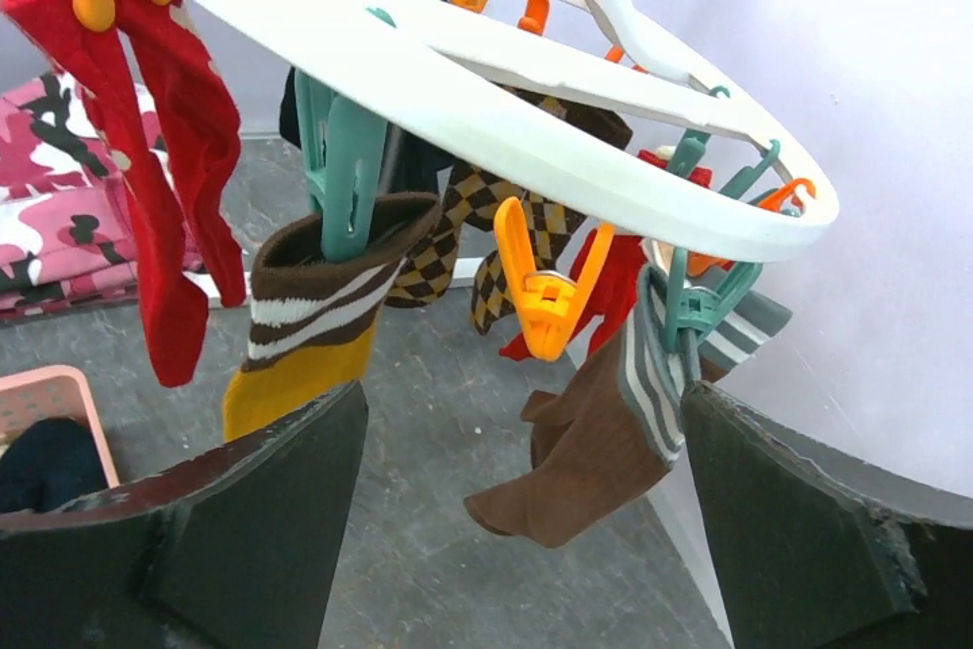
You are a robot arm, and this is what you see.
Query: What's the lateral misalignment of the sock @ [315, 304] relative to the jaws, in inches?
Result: 2.5in left
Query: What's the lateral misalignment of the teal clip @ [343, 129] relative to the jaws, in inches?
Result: 1.8in left
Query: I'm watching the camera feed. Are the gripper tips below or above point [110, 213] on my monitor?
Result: below
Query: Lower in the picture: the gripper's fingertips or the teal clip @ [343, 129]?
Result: the gripper's fingertips
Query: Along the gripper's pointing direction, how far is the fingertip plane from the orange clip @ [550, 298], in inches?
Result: 1.5in
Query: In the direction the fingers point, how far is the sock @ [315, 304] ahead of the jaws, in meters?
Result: 0.036m
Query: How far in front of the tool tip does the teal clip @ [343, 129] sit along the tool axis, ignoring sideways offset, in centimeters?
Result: 5.0cm
